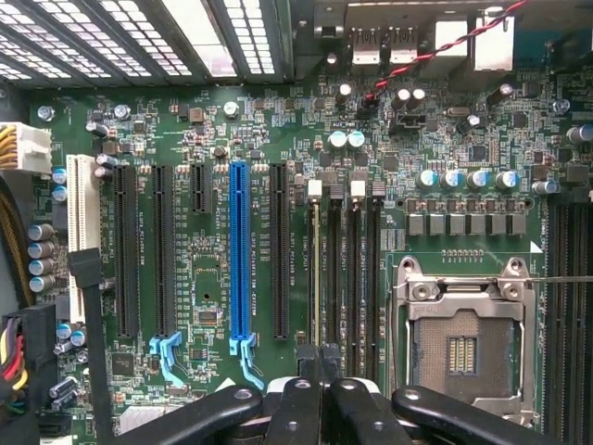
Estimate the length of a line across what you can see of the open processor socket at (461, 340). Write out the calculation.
Actual span ≈ 7.5 cm
Endpoints: (392, 340), (535, 340)
Apparent span = 535 − 392 = 143 px
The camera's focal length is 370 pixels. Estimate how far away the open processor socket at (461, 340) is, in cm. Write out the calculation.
Depth = focal length × actual span / apparent span = 370 × 7.5 / 143 = 19.4 cm
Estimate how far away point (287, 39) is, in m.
0.147
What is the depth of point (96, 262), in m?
0.180
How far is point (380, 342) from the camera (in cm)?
19.2
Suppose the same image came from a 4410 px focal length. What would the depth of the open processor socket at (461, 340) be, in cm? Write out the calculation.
Depth = focal length × actual span / apparent span = 4410 × 7.5 / 143 = 231.3 cm
